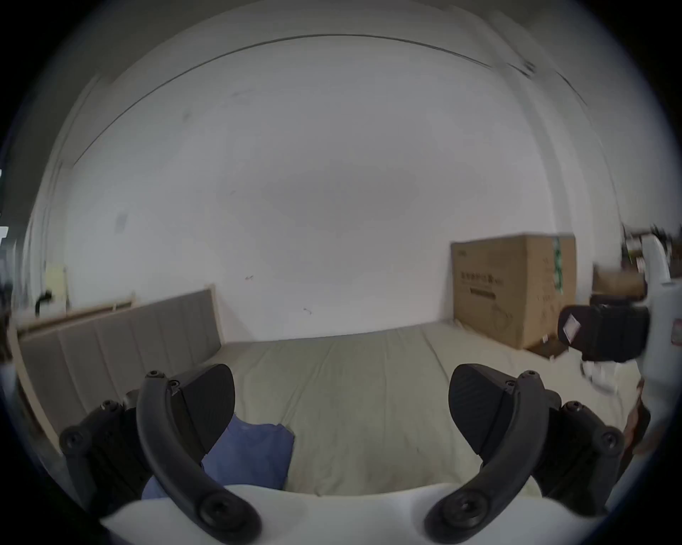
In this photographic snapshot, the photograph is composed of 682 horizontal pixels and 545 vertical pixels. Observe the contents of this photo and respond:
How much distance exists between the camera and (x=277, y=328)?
1.141 meters

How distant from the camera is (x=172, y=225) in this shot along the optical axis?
107.4cm

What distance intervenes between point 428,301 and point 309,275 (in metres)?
0.738

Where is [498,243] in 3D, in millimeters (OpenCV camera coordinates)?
(704, -136, 725)

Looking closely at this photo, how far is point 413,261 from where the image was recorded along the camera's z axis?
1160 mm

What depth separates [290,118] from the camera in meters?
1.060

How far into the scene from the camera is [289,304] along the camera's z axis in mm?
1139

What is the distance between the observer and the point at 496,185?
1.112 m

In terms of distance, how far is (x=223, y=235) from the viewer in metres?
1.103

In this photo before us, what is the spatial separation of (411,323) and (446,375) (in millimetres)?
597

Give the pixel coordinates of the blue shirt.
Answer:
[254, 456]

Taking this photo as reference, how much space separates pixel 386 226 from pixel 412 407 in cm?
93.9

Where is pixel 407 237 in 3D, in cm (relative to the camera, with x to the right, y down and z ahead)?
(39.3, -21.4, 115.0)

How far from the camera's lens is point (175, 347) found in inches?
26.15

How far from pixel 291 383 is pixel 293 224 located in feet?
2.726
